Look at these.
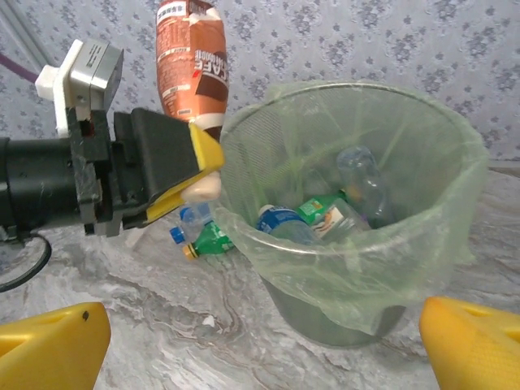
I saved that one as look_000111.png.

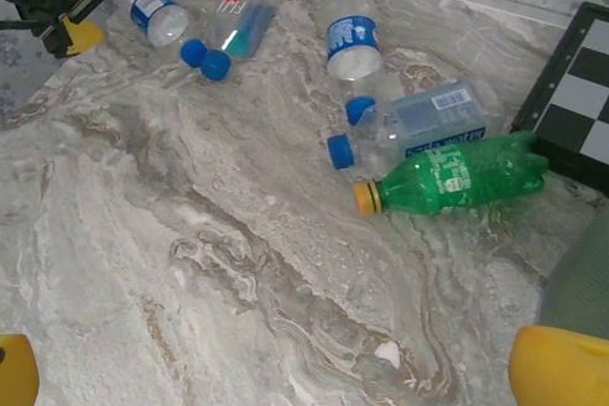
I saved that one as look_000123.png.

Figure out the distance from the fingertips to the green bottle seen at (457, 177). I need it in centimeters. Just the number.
34.8
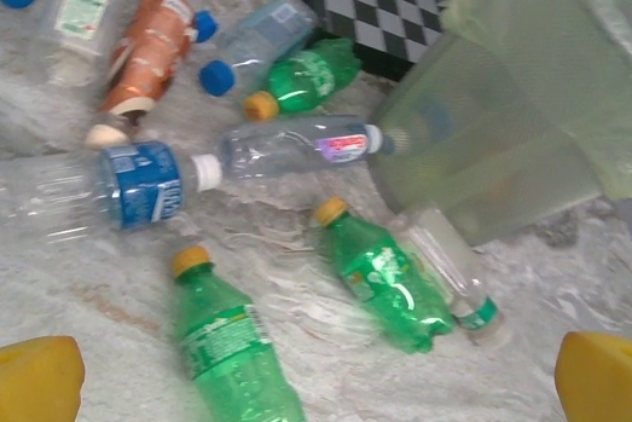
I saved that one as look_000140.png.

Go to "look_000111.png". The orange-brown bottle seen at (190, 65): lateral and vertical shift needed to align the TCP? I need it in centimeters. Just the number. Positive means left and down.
5.6, -5.8
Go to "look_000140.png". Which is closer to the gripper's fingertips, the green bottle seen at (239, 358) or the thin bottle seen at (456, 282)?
green bottle
